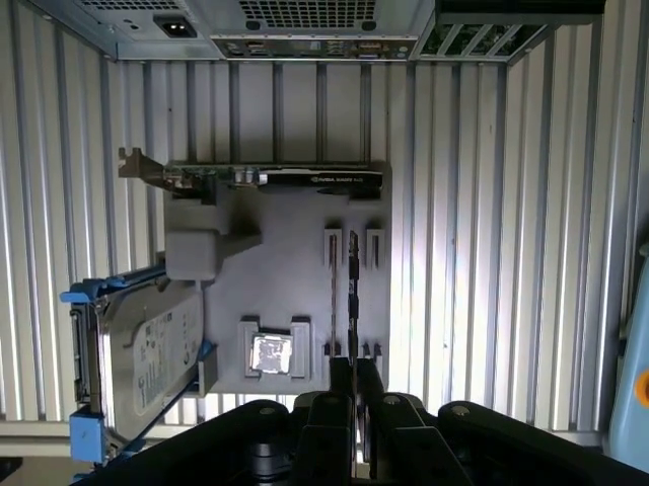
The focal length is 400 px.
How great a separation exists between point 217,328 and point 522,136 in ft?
1.07

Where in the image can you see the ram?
(351,295)

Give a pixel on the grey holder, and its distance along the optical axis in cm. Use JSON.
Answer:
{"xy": [294, 218], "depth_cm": 35.8}

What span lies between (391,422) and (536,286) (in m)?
0.32

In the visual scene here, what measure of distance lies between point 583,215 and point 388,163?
182 mm

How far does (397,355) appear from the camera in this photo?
0.37 meters

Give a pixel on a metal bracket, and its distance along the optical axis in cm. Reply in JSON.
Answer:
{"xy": [142, 167], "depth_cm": 24.7}

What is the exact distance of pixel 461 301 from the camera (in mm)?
368

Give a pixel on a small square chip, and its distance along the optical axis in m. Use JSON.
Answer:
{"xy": [273, 353], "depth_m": 0.360}

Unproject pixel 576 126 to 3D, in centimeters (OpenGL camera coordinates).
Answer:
(22.2, 10.7, -35.0)

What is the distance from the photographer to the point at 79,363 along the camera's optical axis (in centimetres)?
22.5

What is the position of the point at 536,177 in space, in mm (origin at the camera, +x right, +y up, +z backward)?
(189, 62, -355)

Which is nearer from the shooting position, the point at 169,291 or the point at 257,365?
the point at 169,291

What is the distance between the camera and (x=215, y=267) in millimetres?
230

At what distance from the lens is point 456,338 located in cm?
37.2

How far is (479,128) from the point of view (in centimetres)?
35.1

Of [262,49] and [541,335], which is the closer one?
[262,49]

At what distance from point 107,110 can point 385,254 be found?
0.28 metres

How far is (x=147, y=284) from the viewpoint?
27.1 cm

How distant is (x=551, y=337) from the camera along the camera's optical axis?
14.58 inches

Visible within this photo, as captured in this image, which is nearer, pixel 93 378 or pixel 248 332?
pixel 93 378
